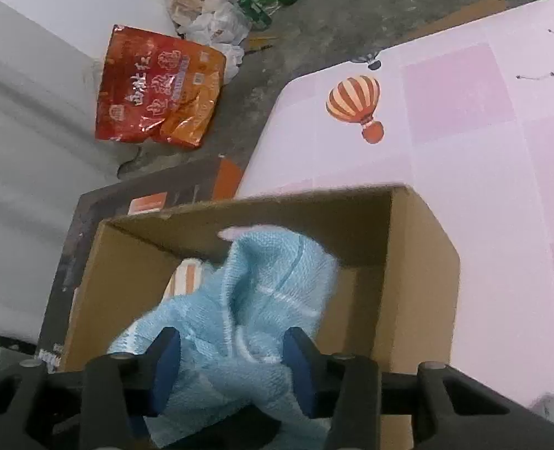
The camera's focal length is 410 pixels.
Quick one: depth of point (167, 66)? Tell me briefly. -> Around 1.31 meters.
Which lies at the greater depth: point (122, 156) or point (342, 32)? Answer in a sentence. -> It's point (122, 156).
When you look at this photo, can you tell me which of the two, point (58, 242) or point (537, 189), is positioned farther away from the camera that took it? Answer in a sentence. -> I'd go with point (58, 242).
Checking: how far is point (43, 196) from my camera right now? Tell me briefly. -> 1.39 meters or so.
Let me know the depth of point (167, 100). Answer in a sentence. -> It's about 1.35 meters away.
